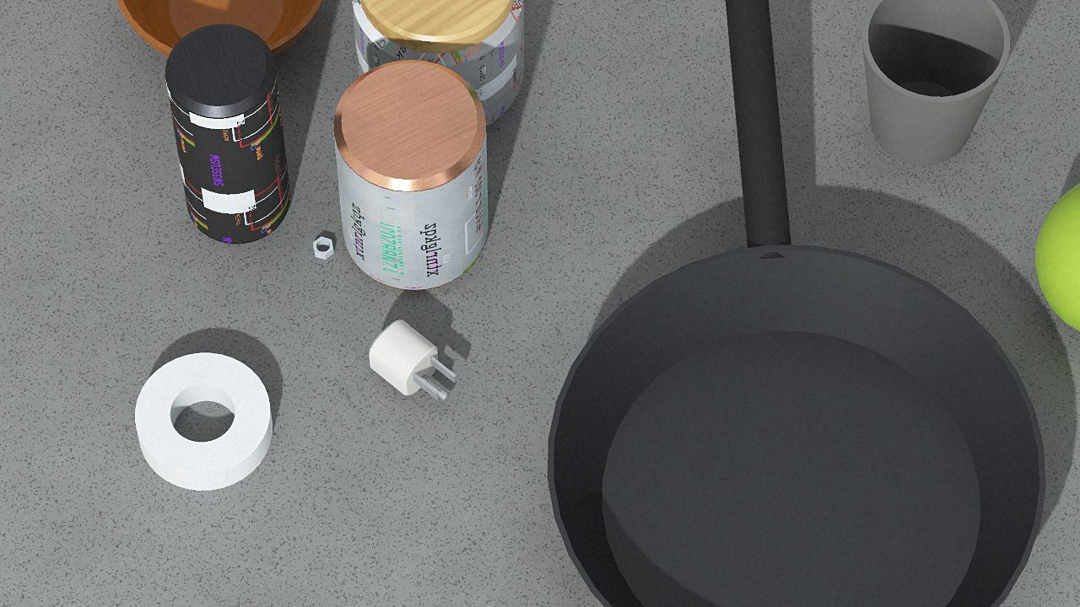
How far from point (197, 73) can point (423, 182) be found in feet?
0.397

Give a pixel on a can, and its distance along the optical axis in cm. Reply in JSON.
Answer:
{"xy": [229, 132], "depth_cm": 180.9}

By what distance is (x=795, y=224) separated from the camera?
1.918 m

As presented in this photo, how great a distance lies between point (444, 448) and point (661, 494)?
11.0 cm

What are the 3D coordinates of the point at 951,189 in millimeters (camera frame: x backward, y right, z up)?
(-1928, 211, 59)

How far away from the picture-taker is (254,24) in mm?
1969

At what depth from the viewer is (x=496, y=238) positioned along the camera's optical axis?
1.914 m

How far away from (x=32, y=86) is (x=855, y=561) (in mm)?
498

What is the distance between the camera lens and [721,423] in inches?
73.26

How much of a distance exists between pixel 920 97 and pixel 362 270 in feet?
0.965

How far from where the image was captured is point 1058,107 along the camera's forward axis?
1.951m

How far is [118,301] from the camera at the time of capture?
6.223ft

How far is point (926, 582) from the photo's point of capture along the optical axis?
182.1cm

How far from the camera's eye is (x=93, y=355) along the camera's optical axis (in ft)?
6.176

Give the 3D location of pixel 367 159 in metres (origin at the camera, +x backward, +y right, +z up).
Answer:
(-1.808, -0.083, 0.069)
